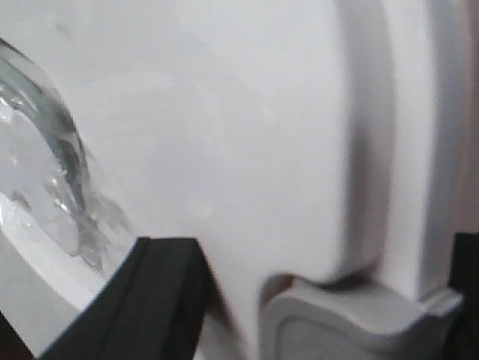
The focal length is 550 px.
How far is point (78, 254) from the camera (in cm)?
17.1
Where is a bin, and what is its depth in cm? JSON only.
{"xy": [230, 42], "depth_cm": 8.8}
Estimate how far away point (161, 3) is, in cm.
9.4
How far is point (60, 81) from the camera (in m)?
0.127
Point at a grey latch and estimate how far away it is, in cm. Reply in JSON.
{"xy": [351, 339], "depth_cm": 8.3}
